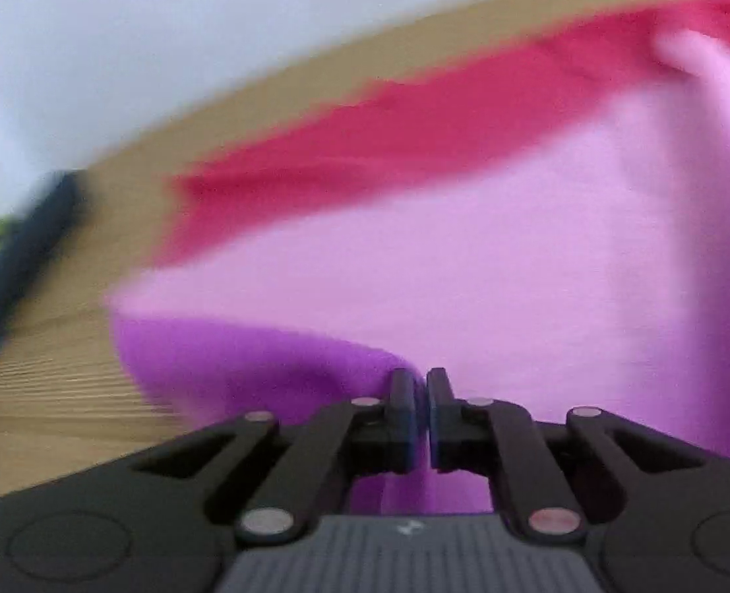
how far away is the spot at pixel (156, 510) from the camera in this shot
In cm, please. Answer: ~7 centimeters
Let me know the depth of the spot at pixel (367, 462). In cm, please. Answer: ~10 centimeters
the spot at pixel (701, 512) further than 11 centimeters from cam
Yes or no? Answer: No
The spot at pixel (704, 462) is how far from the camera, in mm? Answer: ~67 millimeters
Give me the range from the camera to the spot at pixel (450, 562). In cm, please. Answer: ~6 centimeters
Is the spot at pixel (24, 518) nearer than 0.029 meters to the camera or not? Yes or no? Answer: No
